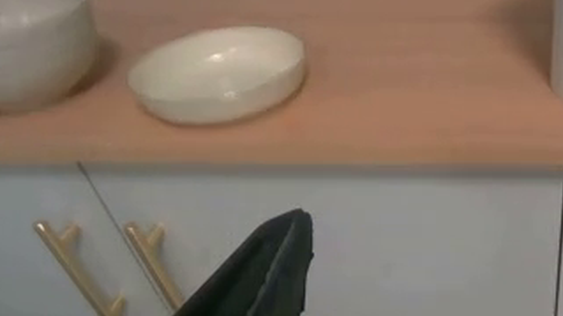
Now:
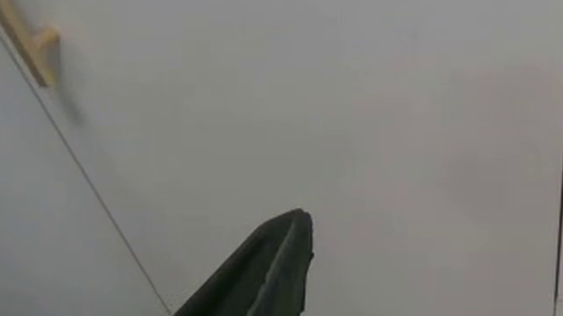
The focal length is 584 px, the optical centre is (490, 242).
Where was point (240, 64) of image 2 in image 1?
[331, 304]
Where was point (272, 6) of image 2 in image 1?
[356, 279]
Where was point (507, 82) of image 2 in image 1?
out of view
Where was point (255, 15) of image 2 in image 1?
[344, 283]
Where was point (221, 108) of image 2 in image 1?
out of view
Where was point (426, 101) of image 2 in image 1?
out of view
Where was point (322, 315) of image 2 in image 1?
out of view
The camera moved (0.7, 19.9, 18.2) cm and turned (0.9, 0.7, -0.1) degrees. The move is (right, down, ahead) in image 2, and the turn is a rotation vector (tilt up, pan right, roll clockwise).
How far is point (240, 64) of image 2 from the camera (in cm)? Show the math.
Match in image 1: (331, 304)
Lens distortion: small
Corrected for the turn = (331, 304) rotated by (-0.9, -0.7, 0.1) degrees = (323, 313)
Shift in y = 313 - 64 = 249 px
Pixels from centre = 313 - 242 = 71 px
Depth = (focal length * move down - pixels from centre * move ahead) / shift = (584 * 19.9 - 71 * 18.2) / 249 = (11621.6 - 1292.2) / 249 = 10329.4 / 249 = 41.5 cm
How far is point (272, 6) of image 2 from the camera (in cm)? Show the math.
Match in image 1: (356, 279)
Lens distortion: small
Corrected for the turn = (356, 279) rotated by (-0.9, -0.7, 0.1) degrees = (348, 288)
Shift in y = 288 - 6 = 282 px
Pixels from centre = 288 - 242 = 46 px
Depth = (focal length * move down - pixels from centre * move ahead) / shift = (584 * 19.9 - 46 * 18.2) / 282 = (11621.6 - 837.2) / 282 = 10784.4 / 282 = 38.2 cm
